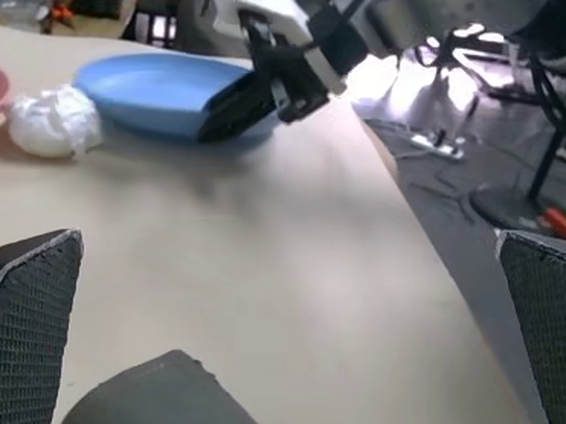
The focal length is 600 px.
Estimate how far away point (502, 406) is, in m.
0.285
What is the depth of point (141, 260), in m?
0.338
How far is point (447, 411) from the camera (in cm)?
27.6
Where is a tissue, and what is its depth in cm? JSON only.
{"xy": [54, 122], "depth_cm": 40.9}
